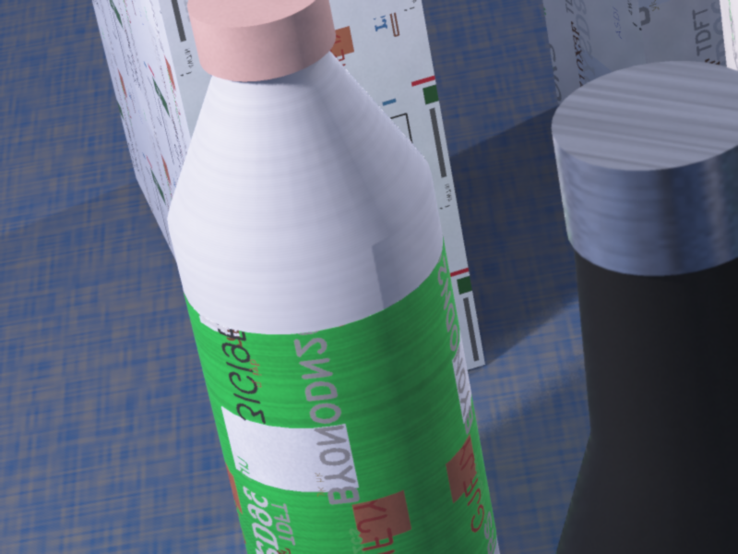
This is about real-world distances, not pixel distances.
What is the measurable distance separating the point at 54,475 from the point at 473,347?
119 millimetres

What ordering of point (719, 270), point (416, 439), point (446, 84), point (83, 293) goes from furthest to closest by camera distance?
point (446, 84) > point (83, 293) > point (416, 439) > point (719, 270)

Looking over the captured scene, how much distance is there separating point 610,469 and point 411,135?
0.307 m

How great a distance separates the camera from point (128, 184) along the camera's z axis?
85.5 cm

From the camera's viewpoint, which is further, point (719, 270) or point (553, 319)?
point (553, 319)

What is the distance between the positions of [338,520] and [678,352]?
243 mm

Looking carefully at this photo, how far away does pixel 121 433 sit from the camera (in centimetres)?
73.8

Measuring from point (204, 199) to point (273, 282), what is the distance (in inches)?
0.94

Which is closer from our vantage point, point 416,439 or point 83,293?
point 416,439

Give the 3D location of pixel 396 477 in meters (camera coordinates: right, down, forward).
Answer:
(0.006, 0.045, 0.605)

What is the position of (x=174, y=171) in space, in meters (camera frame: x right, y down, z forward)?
(-0.053, -0.029, 0.736)

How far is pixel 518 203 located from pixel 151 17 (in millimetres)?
167

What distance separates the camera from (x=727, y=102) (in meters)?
0.371

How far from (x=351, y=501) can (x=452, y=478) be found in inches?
1.02

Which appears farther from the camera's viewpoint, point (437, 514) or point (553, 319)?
point (553, 319)

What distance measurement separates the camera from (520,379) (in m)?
0.728

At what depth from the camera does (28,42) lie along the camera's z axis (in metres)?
0.953

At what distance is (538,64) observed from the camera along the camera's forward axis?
0.877m

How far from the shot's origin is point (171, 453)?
726 millimetres

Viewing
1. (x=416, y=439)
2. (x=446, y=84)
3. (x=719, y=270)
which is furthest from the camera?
(x=446, y=84)

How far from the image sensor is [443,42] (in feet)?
2.956

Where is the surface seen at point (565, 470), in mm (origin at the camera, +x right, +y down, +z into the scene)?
(51, 50, 690)

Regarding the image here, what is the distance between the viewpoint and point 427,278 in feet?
1.941
